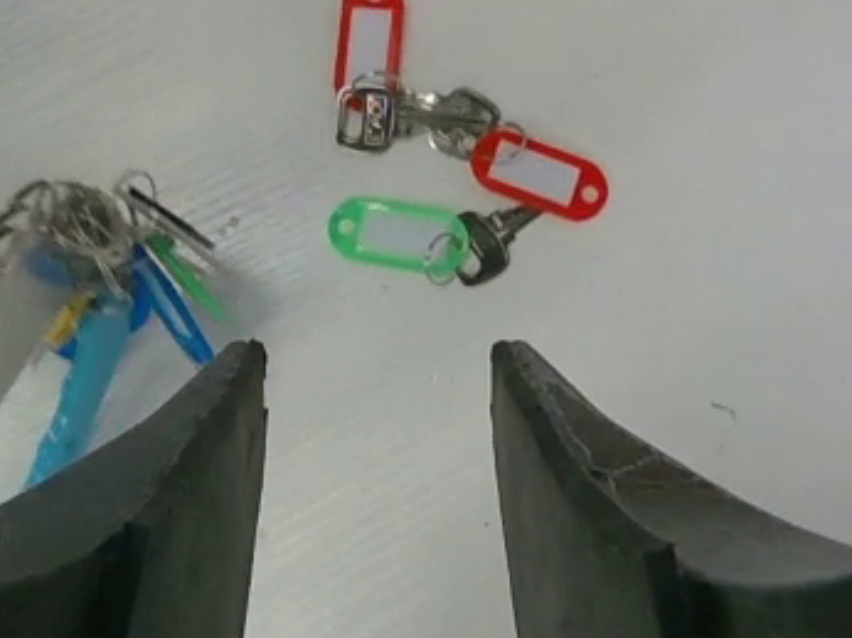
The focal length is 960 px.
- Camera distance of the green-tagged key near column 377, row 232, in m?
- approx. 0.332 m
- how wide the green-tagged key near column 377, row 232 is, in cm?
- approx. 2.3 cm
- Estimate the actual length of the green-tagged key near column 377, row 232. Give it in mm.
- approx. 48 mm
